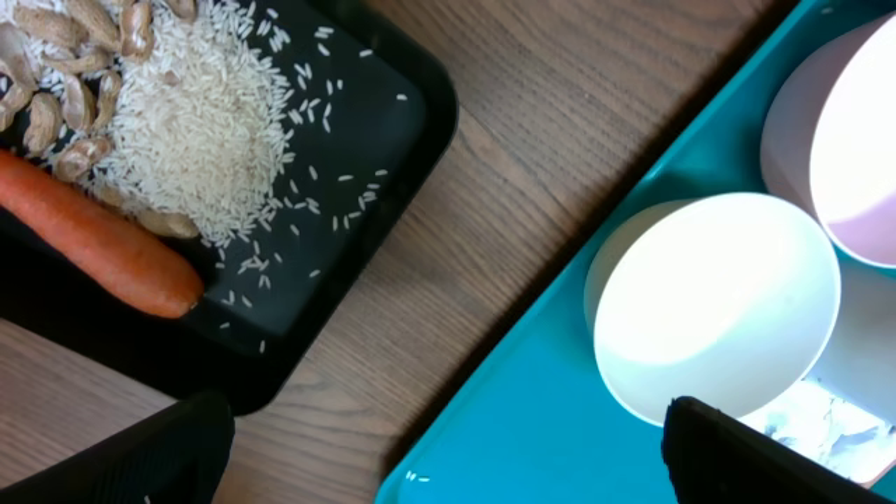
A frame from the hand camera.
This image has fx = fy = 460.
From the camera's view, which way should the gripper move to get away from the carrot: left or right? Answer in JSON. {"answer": "right"}
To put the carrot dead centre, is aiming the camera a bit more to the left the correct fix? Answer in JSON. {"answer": "yes"}
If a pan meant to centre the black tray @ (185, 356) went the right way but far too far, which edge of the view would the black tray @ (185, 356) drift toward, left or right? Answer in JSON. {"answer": "right"}
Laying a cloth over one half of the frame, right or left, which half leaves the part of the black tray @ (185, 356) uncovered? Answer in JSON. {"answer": "right"}
